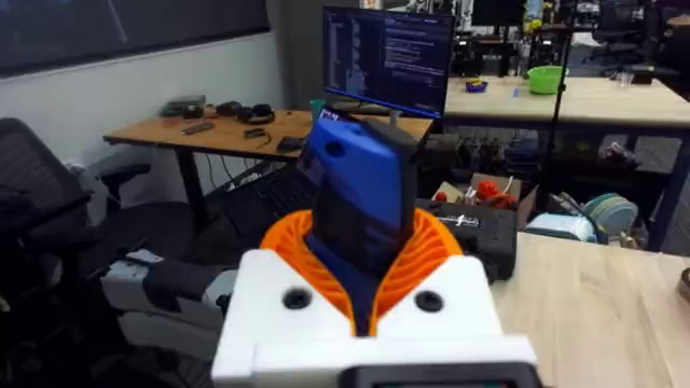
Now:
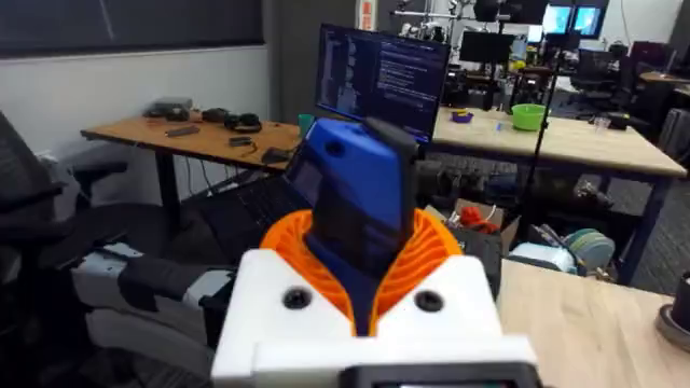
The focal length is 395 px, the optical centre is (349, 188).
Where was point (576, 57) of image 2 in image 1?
[597, 8]
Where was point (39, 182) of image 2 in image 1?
[70, 190]
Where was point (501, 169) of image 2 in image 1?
[522, 135]
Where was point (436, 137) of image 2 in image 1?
[449, 111]
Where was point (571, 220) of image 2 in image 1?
[597, 183]
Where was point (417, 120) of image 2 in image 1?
[427, 96]
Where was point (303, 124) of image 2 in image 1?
[314, 110]
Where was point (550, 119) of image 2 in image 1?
[568, 80]
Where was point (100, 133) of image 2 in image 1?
[121, 137]
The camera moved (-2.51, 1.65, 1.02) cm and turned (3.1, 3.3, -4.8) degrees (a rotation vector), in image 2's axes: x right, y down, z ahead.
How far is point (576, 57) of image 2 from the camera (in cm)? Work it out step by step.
Same point in image 1: (597, 8)
Lens distortion: small
Corrected for the turn = (597, 8) rotated by (-3.1, -3.3, 4.8) degrees = (574, 58)
Shift in x = 574 - 576 = -2 px, too small to triangulate
Estimated depth: about 599.5 cm
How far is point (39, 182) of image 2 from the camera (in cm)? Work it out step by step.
Same point in image 1: (70, 190)
Lens distortion: small
Corrected for the turn = (70, 190) rotated by (-3.1, -3.3, 4.8) degrees = (34, 187)
Shift in x = 34 - 39 = -5 px, too small to triangulate
Estimated depth: about 163.0 cm
